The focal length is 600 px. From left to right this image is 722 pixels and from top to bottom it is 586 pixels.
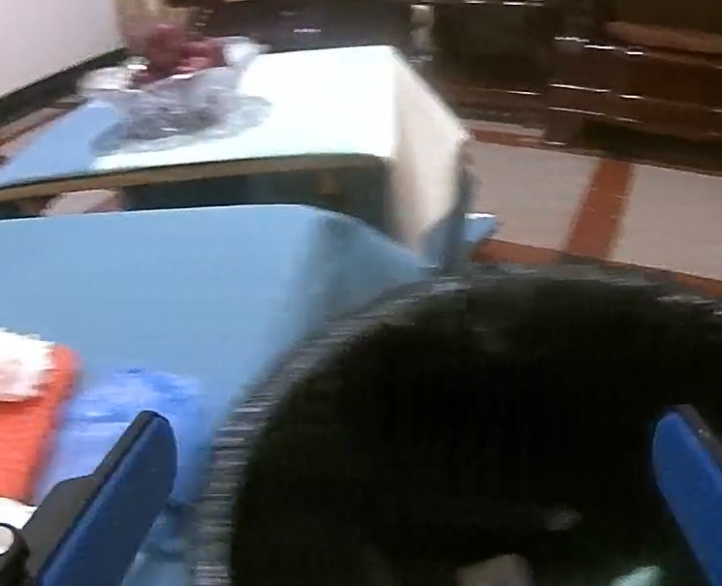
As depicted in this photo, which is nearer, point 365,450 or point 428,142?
point 365,450

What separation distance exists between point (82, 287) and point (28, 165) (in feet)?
1.327

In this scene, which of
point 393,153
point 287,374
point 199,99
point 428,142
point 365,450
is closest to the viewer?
point 287,374

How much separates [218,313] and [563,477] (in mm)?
271

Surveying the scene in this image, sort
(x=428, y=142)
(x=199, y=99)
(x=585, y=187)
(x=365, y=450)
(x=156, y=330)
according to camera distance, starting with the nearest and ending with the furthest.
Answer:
(x=365, y=450) → (x=156, y=330) → (x=199, y=99) → (x=428, y=142) → (x=585, y=187)

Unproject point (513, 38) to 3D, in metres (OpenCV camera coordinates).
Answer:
(0.599, -1.017, 2.176)

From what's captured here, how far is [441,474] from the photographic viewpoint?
392 millimetres

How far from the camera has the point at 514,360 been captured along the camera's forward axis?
0.365m

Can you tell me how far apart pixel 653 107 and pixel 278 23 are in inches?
62.63

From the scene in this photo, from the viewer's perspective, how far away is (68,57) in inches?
133.68

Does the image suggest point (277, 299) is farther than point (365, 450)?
Yes

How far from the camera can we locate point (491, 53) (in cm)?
226.0

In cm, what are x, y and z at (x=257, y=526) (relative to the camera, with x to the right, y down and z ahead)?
(-4.8, 10.5, 25.2)

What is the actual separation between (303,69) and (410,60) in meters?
1.595

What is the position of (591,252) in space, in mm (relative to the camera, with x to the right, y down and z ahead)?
(544, -92, 1336)

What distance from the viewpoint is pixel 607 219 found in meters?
1.461

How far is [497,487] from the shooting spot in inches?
15.84

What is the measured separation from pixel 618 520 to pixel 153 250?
43.6 centimetres

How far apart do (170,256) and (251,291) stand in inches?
4.00

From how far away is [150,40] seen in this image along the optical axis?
2.373 ft

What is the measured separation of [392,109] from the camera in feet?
2.482

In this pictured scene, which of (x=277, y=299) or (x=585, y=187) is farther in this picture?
(x=585, y=187)

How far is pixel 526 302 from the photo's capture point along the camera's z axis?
1.161 feet
